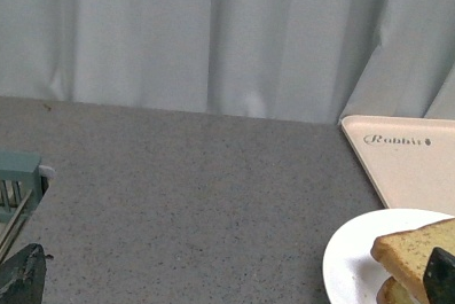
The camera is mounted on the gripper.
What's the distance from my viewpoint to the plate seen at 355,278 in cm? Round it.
40
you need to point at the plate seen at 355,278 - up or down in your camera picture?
down
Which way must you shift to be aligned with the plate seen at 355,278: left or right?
right
